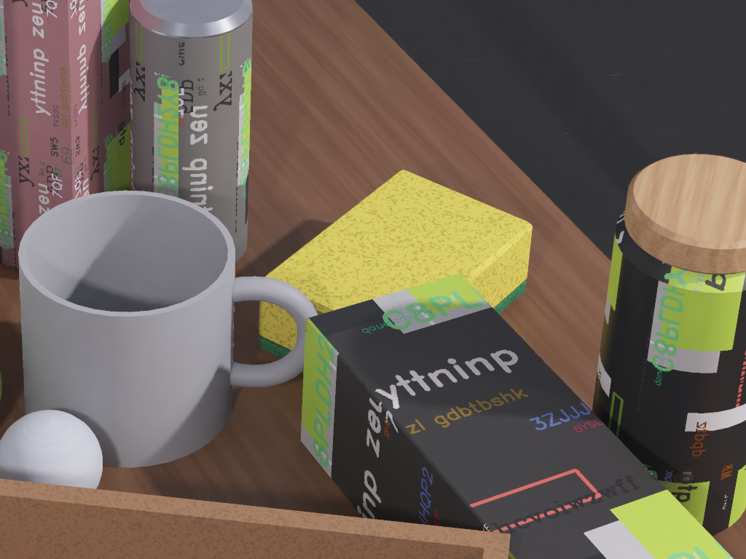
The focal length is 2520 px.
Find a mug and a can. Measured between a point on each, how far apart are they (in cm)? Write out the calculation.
Mug: at (143, 357), depth: about 100.5 cm
Can: at (193, 105), depth: about 108.5 cm
Gap in the image plane: about 10.7 cm
Depth gap = 108.5 - 100.5 = 8.0 cm
Straight-line distance = sqrt(gap in the image plane^2 + depth gap^2) = sqrt(10.7^2 + 8.0^2) = 13.4 cm
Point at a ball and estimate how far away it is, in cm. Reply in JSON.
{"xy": [51, 450], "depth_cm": 98.4}
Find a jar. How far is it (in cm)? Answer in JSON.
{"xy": [681, 332], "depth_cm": 94.8}
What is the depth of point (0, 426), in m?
1.05
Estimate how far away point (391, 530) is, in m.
0.90
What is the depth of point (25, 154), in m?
1.10
